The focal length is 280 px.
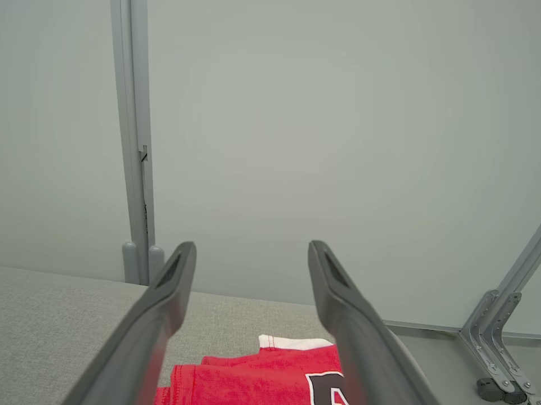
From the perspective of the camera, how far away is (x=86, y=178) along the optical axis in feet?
2.045

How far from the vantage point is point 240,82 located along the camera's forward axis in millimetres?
576

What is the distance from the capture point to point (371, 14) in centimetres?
55.3

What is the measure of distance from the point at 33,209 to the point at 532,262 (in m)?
1.271

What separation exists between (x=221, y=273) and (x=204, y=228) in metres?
0.136

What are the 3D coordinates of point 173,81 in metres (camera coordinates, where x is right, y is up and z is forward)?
(-0.196, 0.245, 0.568)

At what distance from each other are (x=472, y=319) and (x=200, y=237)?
2.621ft

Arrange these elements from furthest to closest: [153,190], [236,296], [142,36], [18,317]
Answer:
[236,296], [153,190], [142,36], [18,317]

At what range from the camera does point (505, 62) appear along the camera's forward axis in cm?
59.1

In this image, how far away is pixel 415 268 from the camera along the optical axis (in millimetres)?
742

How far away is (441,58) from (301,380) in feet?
2.084

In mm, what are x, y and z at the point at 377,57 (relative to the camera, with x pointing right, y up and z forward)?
(206, 280, 578)

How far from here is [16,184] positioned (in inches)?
24.19

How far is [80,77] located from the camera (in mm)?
558

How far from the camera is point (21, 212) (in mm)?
637

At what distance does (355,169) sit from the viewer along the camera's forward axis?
0.647 metres

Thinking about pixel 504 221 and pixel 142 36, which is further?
pixel 504 221

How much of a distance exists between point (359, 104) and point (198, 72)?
13.12 inches

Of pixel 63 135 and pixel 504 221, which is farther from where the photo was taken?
pixel 504 221

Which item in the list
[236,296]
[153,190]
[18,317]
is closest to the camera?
[18,317]

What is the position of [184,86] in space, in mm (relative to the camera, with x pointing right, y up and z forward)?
(-175, 236, 573)

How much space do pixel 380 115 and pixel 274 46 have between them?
255mm

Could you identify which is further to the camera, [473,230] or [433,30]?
[473,230]
